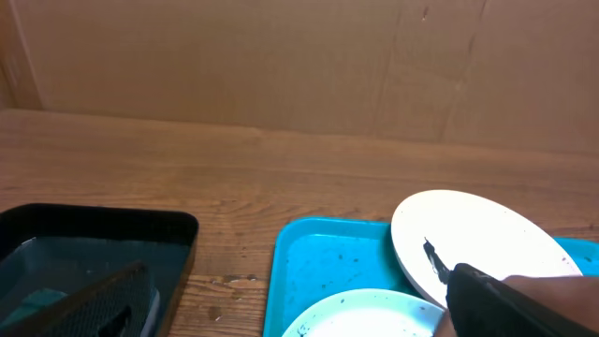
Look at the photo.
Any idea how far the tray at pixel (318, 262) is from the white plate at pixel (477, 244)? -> 7.4 inches.
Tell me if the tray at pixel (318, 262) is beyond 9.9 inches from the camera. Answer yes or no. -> Yes.
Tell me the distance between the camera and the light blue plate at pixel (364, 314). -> 10.1 inches.
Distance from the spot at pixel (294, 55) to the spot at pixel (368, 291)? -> 17.2 inches.
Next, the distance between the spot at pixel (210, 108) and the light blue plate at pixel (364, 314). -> 19.1 inches.
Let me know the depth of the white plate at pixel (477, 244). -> 13.7 inches.
